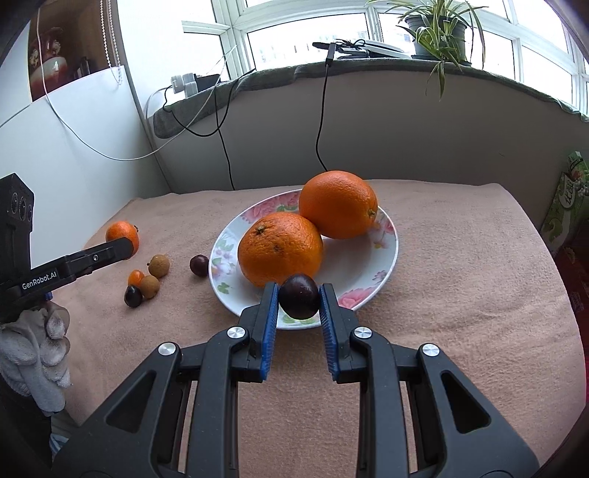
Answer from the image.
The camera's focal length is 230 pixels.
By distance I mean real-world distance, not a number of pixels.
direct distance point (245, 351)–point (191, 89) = 605 mm
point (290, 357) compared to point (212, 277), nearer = point (290, 357)
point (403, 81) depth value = 319 mm
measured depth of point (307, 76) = 357 mm
